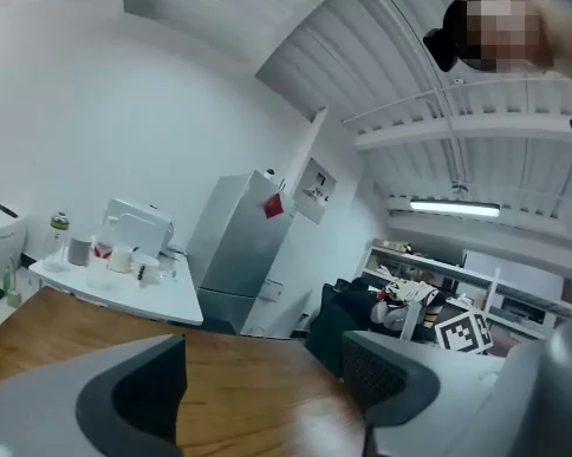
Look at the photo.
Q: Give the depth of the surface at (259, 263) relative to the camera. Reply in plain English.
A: It's 1.30 m away.
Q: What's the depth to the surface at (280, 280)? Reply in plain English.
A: Roughly 1.91 m.
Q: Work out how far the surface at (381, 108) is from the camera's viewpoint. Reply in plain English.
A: I'd estimate 1.72 m.
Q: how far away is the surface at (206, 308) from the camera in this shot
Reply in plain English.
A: The depth is 1.04 m.
